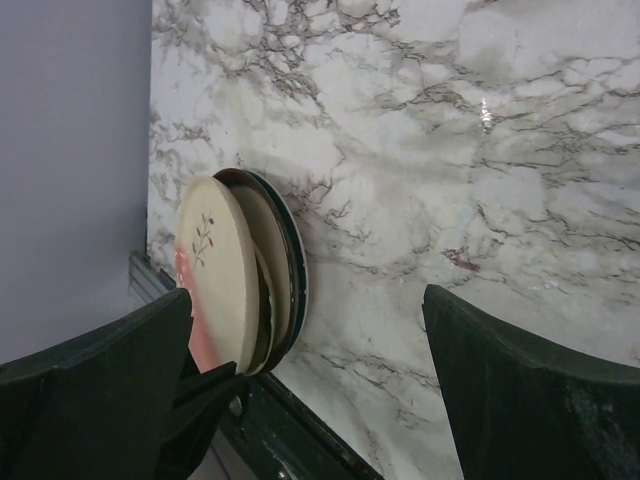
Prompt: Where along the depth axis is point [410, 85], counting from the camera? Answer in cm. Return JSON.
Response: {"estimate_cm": 27}

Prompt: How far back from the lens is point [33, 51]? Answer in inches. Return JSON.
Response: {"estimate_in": 21}

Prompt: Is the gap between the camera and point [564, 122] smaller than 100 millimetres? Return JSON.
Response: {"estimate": false}

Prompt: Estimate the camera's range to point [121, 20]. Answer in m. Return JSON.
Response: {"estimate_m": 0.57}

